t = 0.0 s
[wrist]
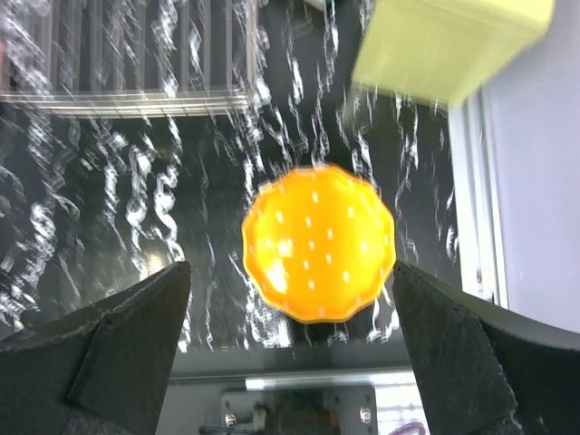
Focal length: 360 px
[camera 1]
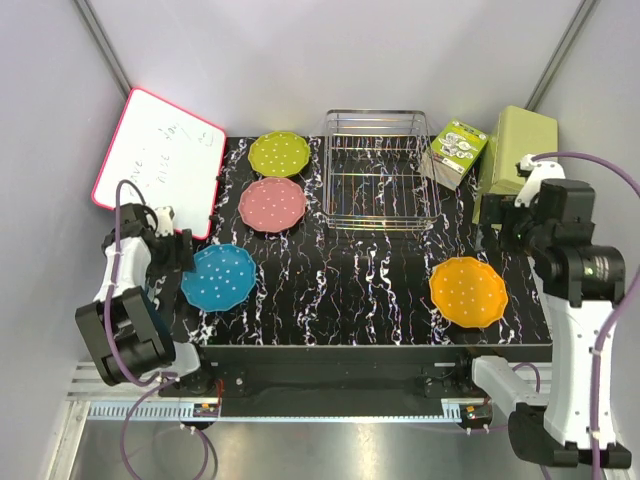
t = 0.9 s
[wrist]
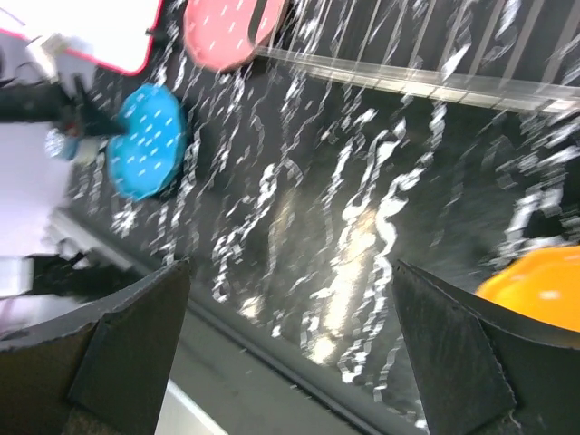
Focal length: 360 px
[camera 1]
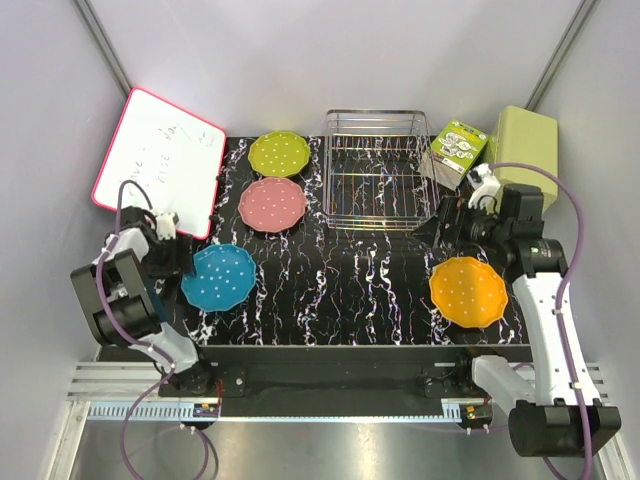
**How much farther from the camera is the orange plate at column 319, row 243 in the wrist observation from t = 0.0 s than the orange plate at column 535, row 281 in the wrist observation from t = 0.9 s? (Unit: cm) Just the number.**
17

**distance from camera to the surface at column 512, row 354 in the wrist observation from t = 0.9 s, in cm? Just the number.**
7

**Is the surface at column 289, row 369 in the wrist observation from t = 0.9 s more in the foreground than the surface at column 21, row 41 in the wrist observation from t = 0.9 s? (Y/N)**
Y

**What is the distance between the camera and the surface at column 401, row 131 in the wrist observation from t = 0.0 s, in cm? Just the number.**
48

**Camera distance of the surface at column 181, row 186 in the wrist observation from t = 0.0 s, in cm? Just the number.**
48

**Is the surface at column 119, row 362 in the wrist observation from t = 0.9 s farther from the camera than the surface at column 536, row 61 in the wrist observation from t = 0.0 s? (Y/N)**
N

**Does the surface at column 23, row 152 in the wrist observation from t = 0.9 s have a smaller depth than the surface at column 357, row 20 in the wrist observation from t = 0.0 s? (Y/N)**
N

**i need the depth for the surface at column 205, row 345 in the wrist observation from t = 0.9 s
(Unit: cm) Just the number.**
51

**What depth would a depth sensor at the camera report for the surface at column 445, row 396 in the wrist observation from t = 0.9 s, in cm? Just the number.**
10

